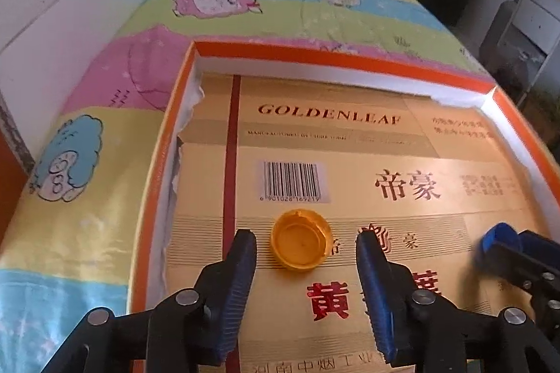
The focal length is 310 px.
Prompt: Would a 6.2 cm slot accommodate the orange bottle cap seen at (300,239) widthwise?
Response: yes

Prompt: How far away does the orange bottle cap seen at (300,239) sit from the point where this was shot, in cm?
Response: approximately 14.9 cm

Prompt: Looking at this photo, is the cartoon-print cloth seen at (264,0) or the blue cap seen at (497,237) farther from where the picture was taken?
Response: the cartoon-print cloth

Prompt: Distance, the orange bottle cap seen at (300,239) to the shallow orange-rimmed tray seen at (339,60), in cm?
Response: approximately 15.8 cm

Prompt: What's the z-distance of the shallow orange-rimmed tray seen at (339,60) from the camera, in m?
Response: approximately 0.246 m

